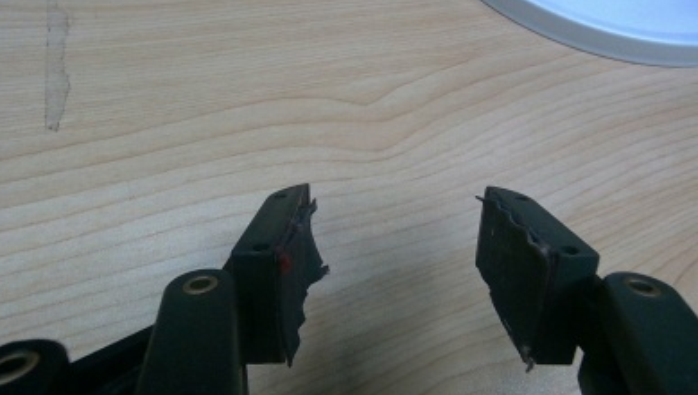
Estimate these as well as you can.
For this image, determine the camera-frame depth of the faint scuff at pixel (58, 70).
0.171 metres.
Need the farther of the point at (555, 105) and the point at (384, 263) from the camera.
The point at (555, 105).
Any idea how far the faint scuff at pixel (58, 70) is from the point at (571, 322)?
0.209 metres.
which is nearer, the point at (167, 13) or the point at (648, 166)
The point at (648, 166).
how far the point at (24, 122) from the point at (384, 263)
0.151 metres.
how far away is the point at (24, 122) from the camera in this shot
0.156 metres.
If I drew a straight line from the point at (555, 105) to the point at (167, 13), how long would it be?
0.189 metres.
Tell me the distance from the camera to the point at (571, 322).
0.072 metres.
